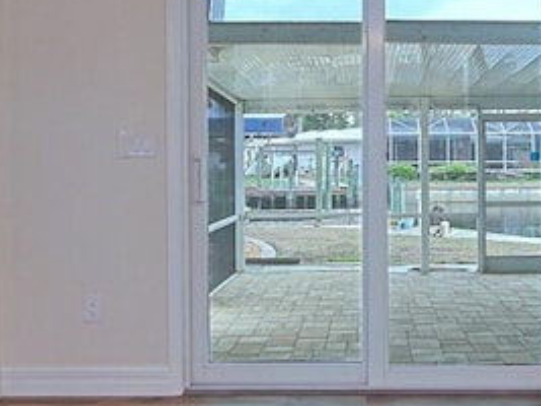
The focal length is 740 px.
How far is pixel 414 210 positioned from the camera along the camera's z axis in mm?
3561

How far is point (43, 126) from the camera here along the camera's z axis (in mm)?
3585

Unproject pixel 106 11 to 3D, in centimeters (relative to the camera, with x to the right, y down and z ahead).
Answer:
(-74, -88, 353)

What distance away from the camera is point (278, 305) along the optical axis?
3711mm

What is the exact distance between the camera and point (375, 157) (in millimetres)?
3504

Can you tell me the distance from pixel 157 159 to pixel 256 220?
57 cm

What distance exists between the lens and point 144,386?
3.59m

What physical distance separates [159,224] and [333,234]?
2.71 feet

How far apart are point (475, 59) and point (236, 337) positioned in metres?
1.79

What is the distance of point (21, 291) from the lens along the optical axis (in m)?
3.64

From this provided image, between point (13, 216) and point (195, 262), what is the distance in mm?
860

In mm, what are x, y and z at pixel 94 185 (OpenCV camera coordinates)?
(-804, -79, 3567)

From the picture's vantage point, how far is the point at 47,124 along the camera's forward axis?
3581 millimetres

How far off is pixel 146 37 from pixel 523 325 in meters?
2.26

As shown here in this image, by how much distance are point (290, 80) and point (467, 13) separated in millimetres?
900

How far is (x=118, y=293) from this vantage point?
141 inches

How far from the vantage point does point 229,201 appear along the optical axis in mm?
3706

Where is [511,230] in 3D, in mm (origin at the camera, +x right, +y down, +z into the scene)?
(1190, 135, 3550)
